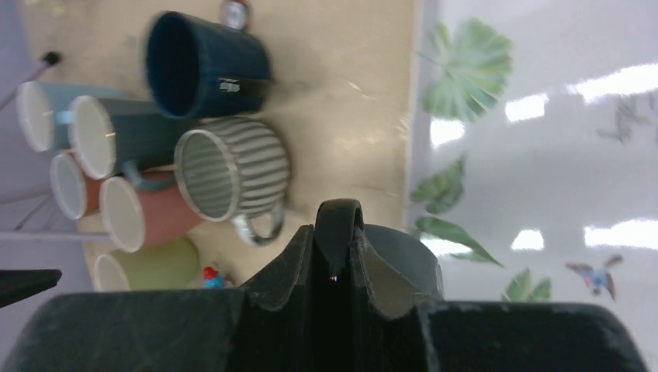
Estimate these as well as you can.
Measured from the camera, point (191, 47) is 31.8 cm away.
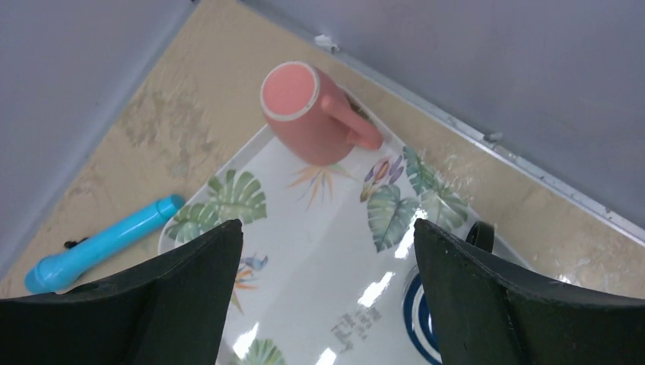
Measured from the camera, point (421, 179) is 33.7 cm away.
